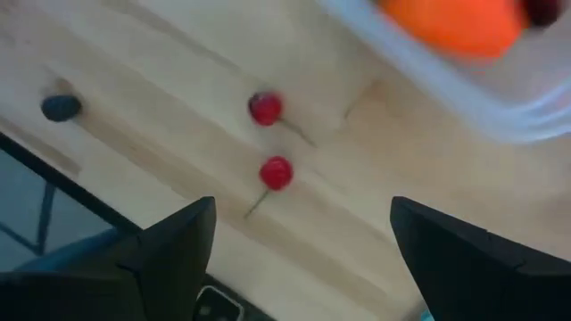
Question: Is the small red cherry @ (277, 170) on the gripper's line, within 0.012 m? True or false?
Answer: false

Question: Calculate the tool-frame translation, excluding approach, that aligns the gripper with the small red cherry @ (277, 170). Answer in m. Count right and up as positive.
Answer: -0.016, -0.024

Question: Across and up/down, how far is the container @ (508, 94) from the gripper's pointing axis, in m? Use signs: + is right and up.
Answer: 0.117, 0.034

